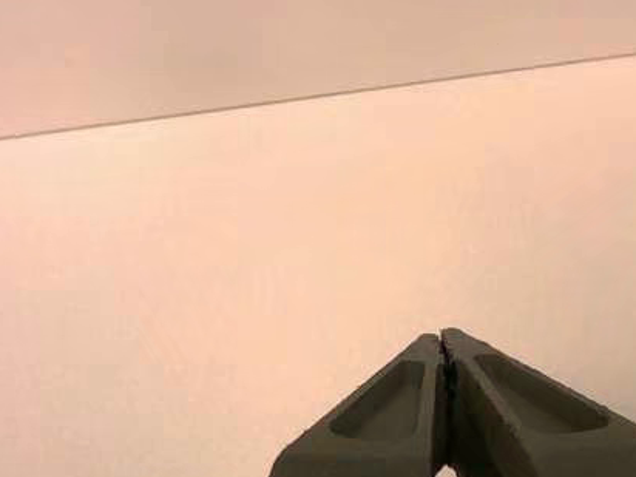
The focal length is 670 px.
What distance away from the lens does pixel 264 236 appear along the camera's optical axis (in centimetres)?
54.7

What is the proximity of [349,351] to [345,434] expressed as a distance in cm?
40.1

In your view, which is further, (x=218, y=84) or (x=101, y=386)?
(x=218, y=84)

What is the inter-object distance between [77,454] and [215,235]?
0.616ft

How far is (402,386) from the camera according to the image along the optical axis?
106mm

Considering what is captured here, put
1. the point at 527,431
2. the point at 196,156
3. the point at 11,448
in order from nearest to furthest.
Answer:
1. the point at 527,431
2. the point at 11,448
3. the point at 196,156

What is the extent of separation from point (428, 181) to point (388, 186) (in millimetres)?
35

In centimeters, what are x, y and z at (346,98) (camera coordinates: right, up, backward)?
(2.8, 13.0, -62.4)

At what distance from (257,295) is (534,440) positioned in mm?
440

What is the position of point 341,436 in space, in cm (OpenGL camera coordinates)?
(0.3, -2.6, -9.0)

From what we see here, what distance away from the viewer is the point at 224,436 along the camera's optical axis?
1.513 ft

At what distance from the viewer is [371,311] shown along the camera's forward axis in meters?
0.50

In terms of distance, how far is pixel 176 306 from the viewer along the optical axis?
520 millimetres

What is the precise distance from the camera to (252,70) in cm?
59.5

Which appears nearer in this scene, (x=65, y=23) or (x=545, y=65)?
(x=65, y=23)

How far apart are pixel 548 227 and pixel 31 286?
0.41m

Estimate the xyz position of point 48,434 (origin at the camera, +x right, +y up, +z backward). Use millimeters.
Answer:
(-180, -133, -474)

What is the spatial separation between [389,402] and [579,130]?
1.789 feet

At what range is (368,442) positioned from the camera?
87 millimetres

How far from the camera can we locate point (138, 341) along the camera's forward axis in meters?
0.51

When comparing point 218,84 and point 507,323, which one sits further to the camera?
point 218,84

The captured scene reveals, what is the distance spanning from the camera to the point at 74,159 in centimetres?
60.8

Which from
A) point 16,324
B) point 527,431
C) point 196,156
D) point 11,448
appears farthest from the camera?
point 196,156
